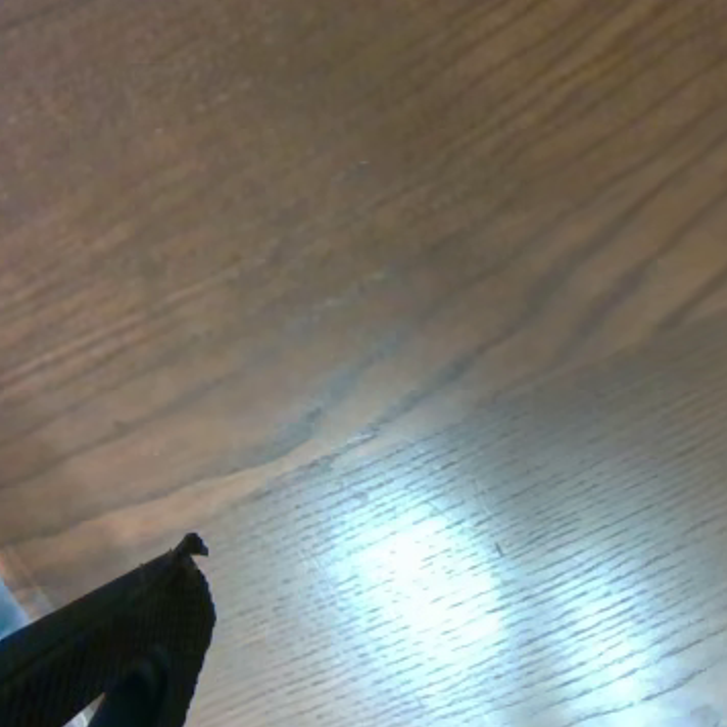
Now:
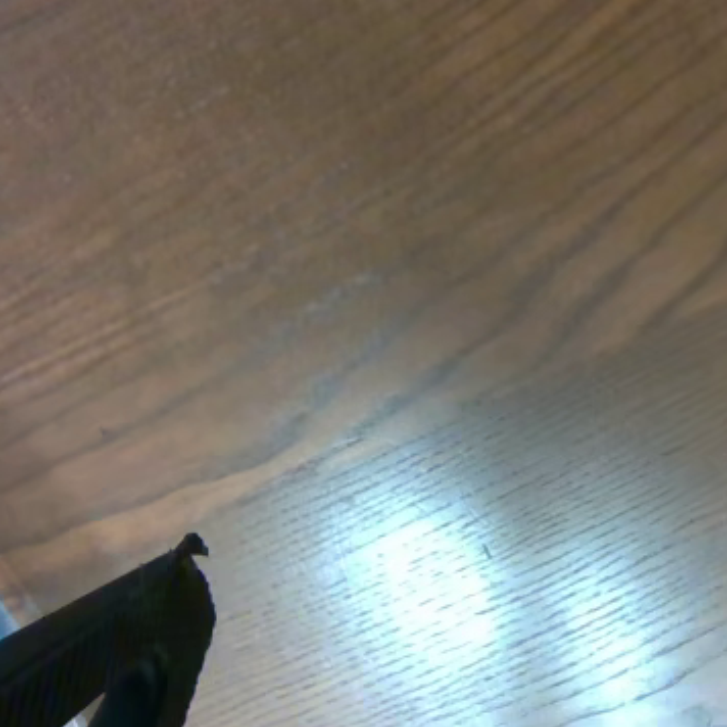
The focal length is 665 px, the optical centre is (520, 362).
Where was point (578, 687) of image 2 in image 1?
[587, 686]
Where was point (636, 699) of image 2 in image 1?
[644, 699]
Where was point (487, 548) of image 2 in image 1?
[499, 546]
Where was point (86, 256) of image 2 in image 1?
[104, 248]
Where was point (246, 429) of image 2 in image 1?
[260, 424]
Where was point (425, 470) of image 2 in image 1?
[439, 468]
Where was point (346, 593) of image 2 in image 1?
[357, 589]
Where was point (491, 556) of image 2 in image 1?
[503, 554]
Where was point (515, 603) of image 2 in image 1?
[526, 602]
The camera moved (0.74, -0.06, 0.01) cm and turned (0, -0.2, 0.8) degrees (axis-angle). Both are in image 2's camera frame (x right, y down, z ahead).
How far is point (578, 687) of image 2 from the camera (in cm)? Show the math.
Match in image 1: (587, 686)
Lens distortion: small
Without the rotation = (587, 686) rotated by (0, 0.2, -0.8) degrees = (594, 685)
Disparity in x = 594 − 578 = 16 px
Pixels from centre = 594 − 520 = 74 px
Depth = (focal length × move right − pixels from centre × move ahead) ÷ disparity = (665 × 0.74 − 74 × 0.01) ÷ 16 = (492.1 − 0.74) ÷ 16 = 491.36 ÷ 16 = 30.7 cm
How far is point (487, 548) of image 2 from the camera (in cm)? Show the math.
Match in image 1: (499, 546)
Lens distortion: small
Without the rotation = (499, 546) rotated by (0, 0.2, -0.8) degrees = (504, 546)
Disparity in x = 504 − 487 = 17 px
Pixels from centre = 504 − 520 = -16 px
Depth = (focal length × move right − pixels from centre × move ahead) ÷ disparity = (665 × 0.74 − (-16) × 0.01) ÷ 17 = (492.1 − (-0.16)) ÷ 17 = 492.26 ÷ 17 = 29.0 cm
